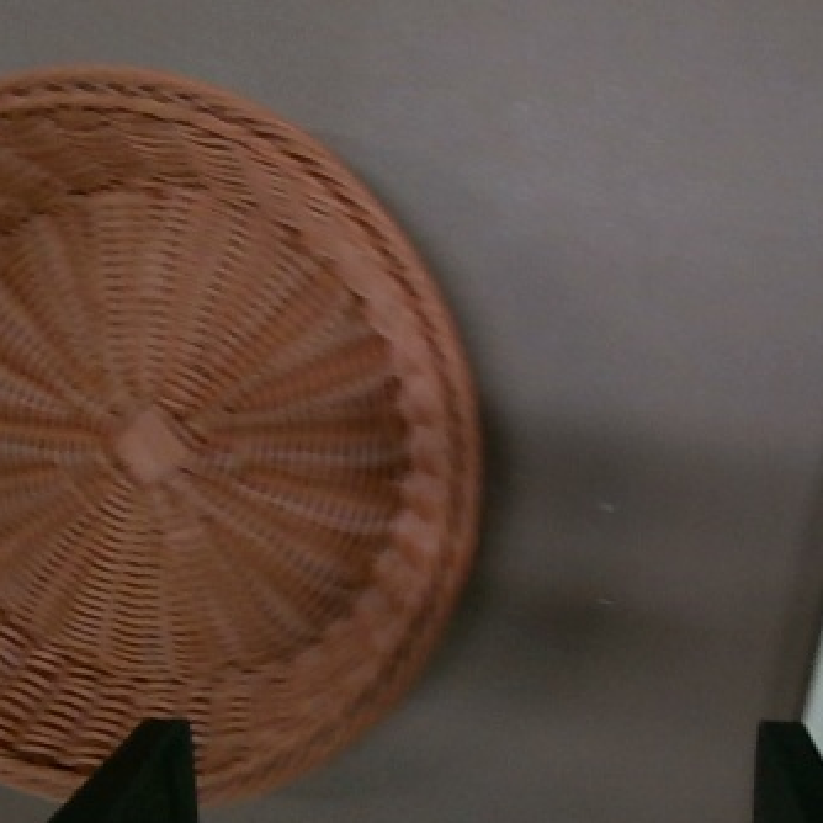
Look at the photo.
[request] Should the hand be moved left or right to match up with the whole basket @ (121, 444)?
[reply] left
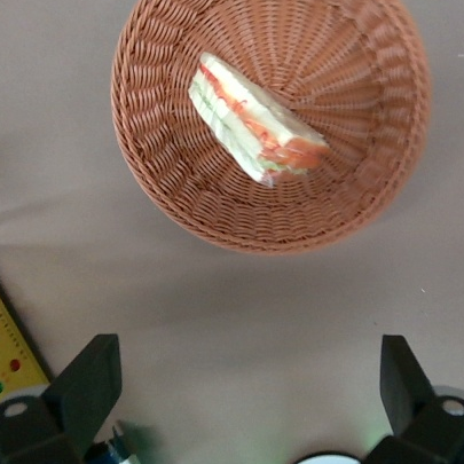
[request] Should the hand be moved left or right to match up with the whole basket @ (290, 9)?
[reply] right
